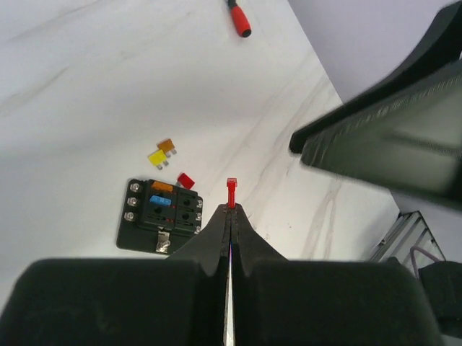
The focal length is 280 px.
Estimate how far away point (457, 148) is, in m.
0.12
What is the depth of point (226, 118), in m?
0.41
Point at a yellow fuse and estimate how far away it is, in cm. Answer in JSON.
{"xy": [157, 158], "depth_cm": 31.7}
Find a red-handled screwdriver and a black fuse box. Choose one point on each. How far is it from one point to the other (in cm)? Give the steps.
Red-handled screwdriver: pixel (240, 19), depth ≈ 49.3 cm
Black fuse box: pixel (161, 218), depth ≈ 27.5 cm
Gap across the image ≈ 32.5 cm
Depth gap = 49.3 - 27.5 = 21.8 cm
Total distance = √(gap across the image² + depth gap²) = √(32.5² + 21.8²) = 39.1 cm
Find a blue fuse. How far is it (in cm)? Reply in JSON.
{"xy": [156, 200], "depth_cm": 27.0}
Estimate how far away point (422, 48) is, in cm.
15.3
